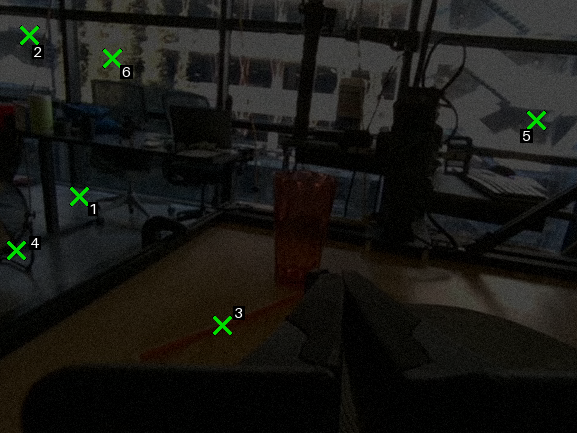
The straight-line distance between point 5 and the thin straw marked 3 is 2.87 meters.
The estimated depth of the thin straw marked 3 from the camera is 0.46 meters.
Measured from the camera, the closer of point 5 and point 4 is point 4.
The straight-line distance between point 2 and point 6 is 0.69 meters.
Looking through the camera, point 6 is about 2.99 meters away.
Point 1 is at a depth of 2.86 meters.
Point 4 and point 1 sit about 0.96 meters from each other.
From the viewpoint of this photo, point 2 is 3.03 meters away.
